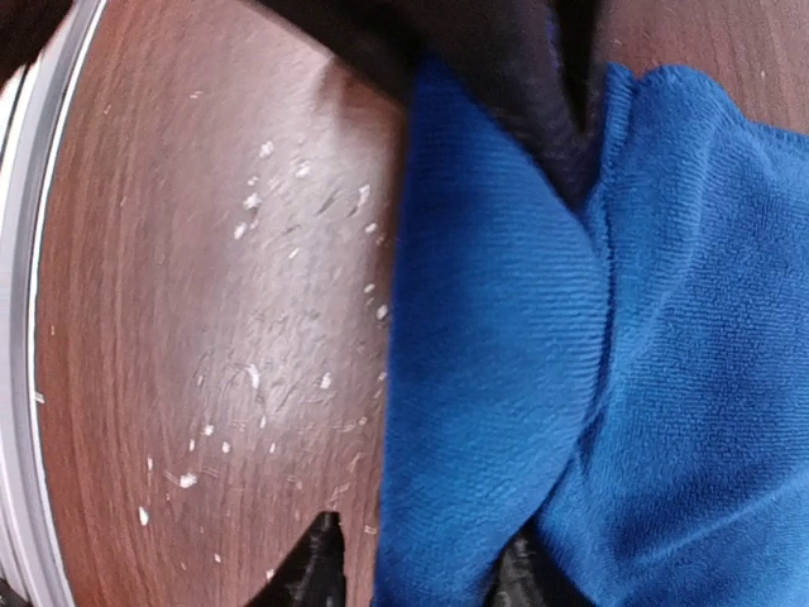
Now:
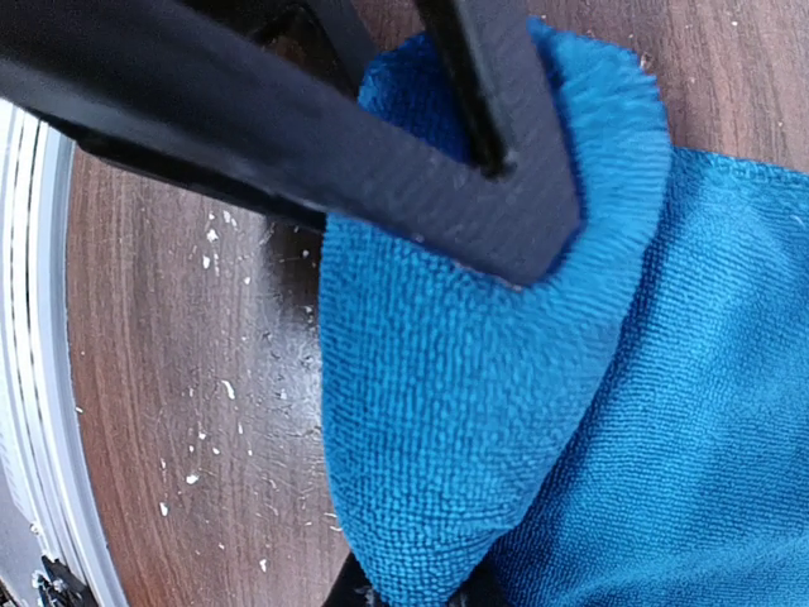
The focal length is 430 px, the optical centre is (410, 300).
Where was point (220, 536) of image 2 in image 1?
[218, 547]
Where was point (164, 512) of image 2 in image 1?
[144, 521]
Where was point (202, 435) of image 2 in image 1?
[209, 430]
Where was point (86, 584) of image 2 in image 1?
[27, 600]
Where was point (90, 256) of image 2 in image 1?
[77, 219]
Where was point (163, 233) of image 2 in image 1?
[184, 196]
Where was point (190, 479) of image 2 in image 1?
[185, 482]
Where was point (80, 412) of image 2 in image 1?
[41, 403]
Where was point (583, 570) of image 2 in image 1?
[636, 548]
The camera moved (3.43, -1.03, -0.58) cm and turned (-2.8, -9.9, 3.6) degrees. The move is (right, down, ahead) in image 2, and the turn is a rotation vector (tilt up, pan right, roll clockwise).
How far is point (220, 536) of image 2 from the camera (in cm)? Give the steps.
Same point in image 1: (218, 547)
Lens distortion: too large to triangulate
Depth by eye ~ 13.5 cm
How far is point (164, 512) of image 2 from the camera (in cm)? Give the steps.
Same point in image 1: (144, 521)
Lens distortion: too large to triangulate
Depth by eye ~ 14.6 cm
